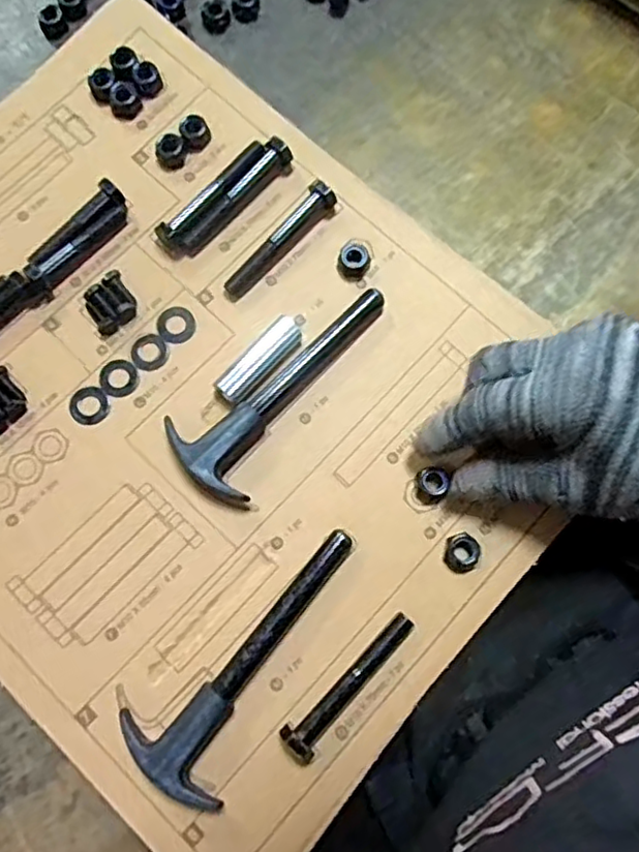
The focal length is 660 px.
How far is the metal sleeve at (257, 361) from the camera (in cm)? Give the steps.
Edge pixels: (221, 400), (299, 323)
Physical span ≈ 5.5 cm
Apparent span = sqrt((299 - 221)^2 + (400 - 323)^2) = 110 px
Depth = focal length * physical span / apparent span = 660 * 5.5 / 110 = 33.0 cm
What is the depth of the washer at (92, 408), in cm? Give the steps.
Edge pixels: (68, 406), (109, 406)
Physical span ≈ 2.1 cm
Apparent span = 109 - 68 = 41 px
Depth = focal length * physical span / apparent span = 660 * 2.1 / 41 = 33.8 cm
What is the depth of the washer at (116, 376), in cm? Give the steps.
Edge pixels: (99, 378), (139, 378)
Physical span ≈ 2.0 cm
Apparent span = 139 - 99 = 40 px
Depth = focal length * physical span / apparent span = 660 * 2.0 / 40 = 33.0 cm
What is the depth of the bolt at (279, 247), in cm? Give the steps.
Edge pixels: (330, 188), (230, 301)
Physical span ≈ 7.9 cm
Apparent span = sqrt((330 - 230)^2 + (301 - 188)^2) = 151 px
Depth = focal length * physical span / apparent span = 660 * 7.9 / 151 = 34.5 cm
